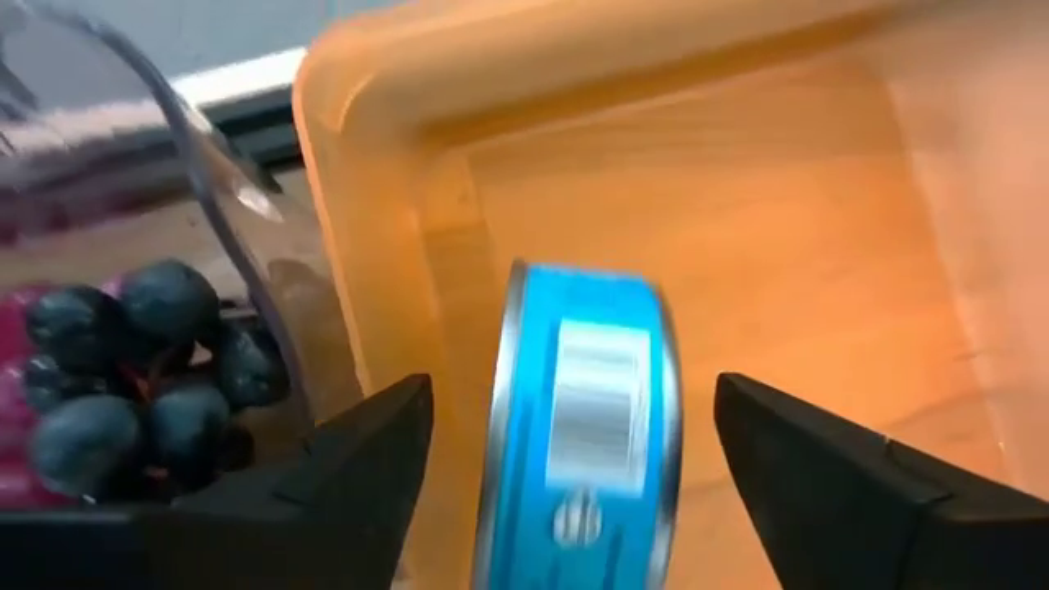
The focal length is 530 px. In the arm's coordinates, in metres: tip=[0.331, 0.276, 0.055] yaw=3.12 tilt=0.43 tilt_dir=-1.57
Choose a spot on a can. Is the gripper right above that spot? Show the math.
Can: at (589, 430)
Going straight down, the gripper lands at: (578, 392)
Error right in the picture ≈ 0.001 m
Error up in the picture ≈ -0.004 m
Picture right, in the arm's axes = (cos(yaw), sin(yaw)) = (cos(3.12), sin(3.12)) = (-1.000, 0.022)
Picture up, in the arm's axes = (-sin(yaw), cos(yaw)) = (-0.022, -1.000)
Move = error right × picture right + error up × picture up = 0.001 × (-1.000, 0.022) + (-0.004) × (-0.022, -1.000) = (-0.001, 0.004) m
Goal = tip + move = (0.331, 0.276) + (-0.001, 0.004) = (0.330, 0.280) m
Length of the move = √((-0.001)² + 0.004²) = 0.004 m
Lined up (within 0.02 m)? 0.004 < 0.02, so yes
